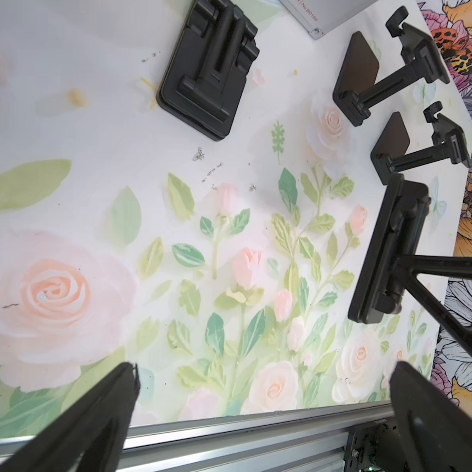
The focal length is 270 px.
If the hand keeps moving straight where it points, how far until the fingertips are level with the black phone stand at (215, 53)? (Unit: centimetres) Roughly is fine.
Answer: 22 centimetres
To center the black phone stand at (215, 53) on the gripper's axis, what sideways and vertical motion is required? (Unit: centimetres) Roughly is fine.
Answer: left by 5 centimetres; up by 11 centimetres
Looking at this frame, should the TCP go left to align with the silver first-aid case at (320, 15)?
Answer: no
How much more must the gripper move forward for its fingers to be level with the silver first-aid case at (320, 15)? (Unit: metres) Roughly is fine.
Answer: 0.32 metres
